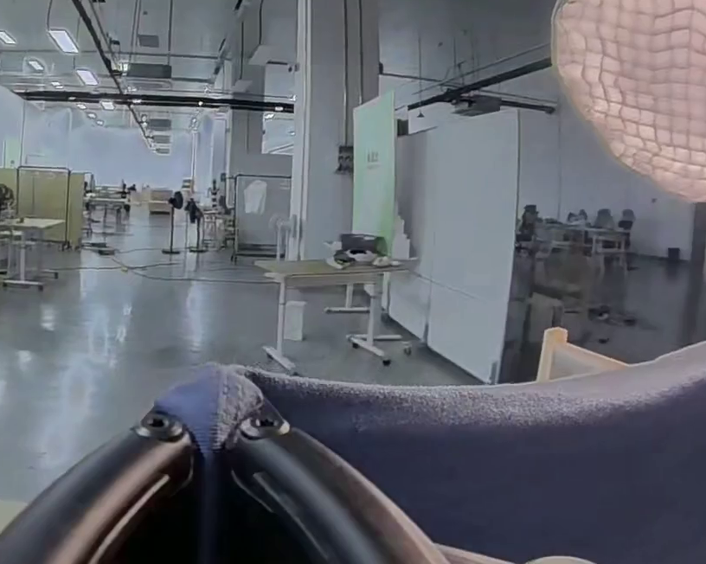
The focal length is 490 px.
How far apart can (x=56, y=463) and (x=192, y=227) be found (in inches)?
195.88

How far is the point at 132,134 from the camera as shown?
616.2cm

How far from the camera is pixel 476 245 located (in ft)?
11.15

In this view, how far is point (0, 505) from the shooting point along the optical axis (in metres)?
0.90

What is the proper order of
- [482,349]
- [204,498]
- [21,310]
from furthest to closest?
[21,310]
[482,349]
[204,498]

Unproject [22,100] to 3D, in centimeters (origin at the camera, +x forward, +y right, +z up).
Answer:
(548.0, -458.5, 246.6)

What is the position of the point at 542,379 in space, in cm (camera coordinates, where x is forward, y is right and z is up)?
(145.4, 57.8, -30.5)

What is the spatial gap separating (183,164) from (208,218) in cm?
84.6

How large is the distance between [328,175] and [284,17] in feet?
8.52

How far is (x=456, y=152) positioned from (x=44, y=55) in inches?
235.89

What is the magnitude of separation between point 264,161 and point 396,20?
3039mm

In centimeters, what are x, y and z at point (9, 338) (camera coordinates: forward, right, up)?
(316.3, -257.5, -55.9)

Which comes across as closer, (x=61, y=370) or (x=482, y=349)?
(x=61, y=370)

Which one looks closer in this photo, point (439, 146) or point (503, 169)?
point (503, 169)

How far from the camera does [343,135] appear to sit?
6.12 m

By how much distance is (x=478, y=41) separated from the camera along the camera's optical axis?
752.7 cm

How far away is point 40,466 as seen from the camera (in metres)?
1.82

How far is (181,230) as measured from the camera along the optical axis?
6.47m

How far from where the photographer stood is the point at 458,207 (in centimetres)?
361.3

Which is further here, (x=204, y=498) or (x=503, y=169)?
(x=503, y=169)

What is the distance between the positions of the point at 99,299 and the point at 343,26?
4582 millimetres

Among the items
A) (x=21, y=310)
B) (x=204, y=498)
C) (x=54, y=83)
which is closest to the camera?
(x=204, y=498)

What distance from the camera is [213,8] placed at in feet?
21.84
